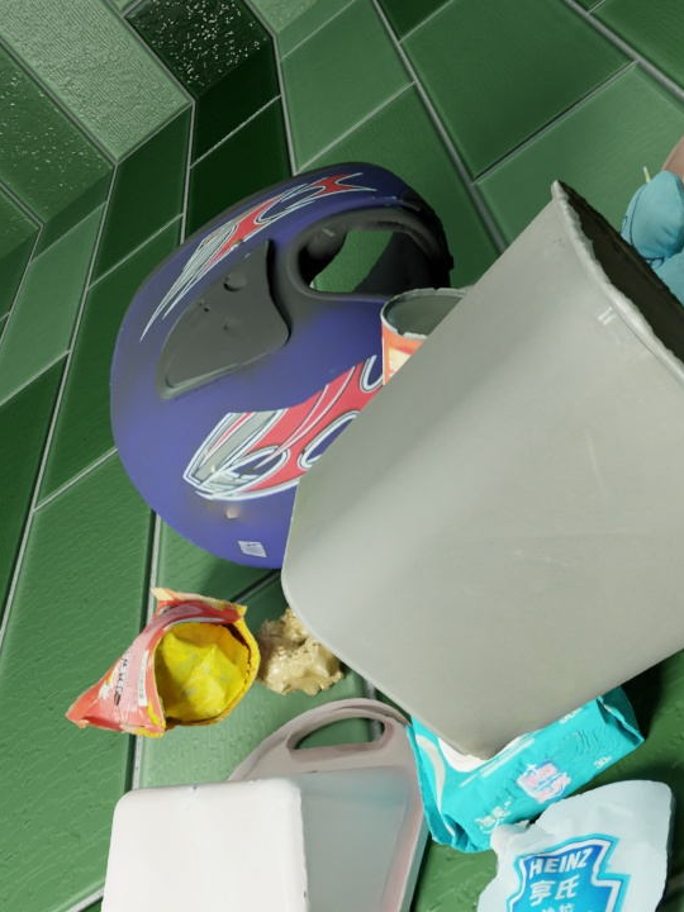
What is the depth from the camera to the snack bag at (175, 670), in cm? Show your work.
Edge pixels: (67, 718), (244, 607)
True span across the line of sight ≈ 15.9 cm
Span in the image = sqrt((244 - 67)^2 + (718 - 607)^2) = 209 px
Focal length ≈ 1160 px
Distance = focal length * true span / span in the image = 1160 * 15.9 / 209 = 88.2 cm
